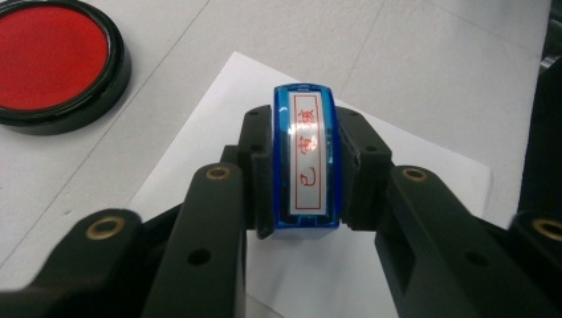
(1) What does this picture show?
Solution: A black two-fingered gripper holds a blue stamp with a red-printed white label over a sheet of white paper, with a round red ink pad in a black case at the upper left.
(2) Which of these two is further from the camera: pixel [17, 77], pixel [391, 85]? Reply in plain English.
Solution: Pixel [391, 85] is further.
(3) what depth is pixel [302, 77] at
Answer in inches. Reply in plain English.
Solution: About 6.0 inches.
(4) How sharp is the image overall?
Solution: Somewhat soft, with blurry nearby gripper parts
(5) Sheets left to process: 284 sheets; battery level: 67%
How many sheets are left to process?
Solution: 284 sheets
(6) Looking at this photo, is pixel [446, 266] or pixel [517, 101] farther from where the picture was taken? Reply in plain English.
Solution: Looks like pixel [517, 101].
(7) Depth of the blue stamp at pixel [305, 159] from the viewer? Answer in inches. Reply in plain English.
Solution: Somewhere near 3.7 inches.
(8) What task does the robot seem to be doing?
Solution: Stamping a sheet of paper
